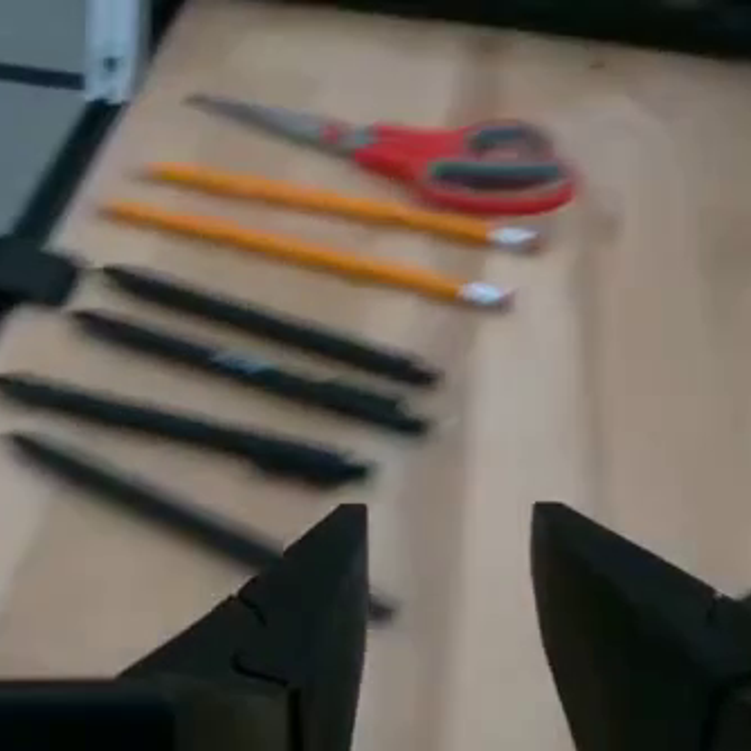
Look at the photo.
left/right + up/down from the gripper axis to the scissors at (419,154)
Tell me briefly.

Shift 0.008 m right and 0.047 m up.

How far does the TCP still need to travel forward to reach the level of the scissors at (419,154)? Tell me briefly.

0.249 m ahead.

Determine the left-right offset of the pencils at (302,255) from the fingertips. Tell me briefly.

Maybe 0.041 m left.

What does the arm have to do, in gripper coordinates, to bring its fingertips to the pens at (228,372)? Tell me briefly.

Move 0.064 m left, 0.025 m down and 0.155 m forward.

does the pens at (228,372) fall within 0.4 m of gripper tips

Yes

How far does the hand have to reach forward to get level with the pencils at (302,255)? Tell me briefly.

Something like 0.204 m.

